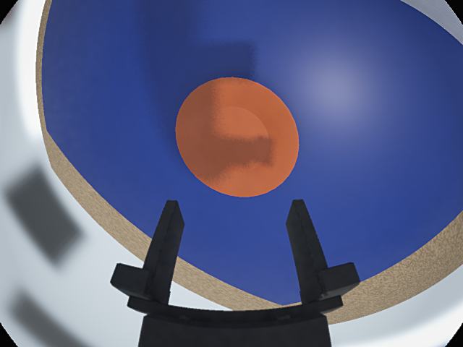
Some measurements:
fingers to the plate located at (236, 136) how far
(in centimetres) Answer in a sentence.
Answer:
The Euclidean distance from the gripper fingertips to the plate is 12.8 centimeters.
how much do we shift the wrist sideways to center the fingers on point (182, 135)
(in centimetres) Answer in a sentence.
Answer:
I need to move sideways to line up with point (182, 135), and the move is 7.0 centimeters to the left.
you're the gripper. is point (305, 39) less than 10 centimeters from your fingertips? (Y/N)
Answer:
N
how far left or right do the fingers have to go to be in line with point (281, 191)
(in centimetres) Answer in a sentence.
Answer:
The lateral shift required before the jaws line up with point (281, 191) is 6.7 centimeters to the right.
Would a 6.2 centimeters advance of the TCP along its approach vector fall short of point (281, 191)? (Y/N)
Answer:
Y
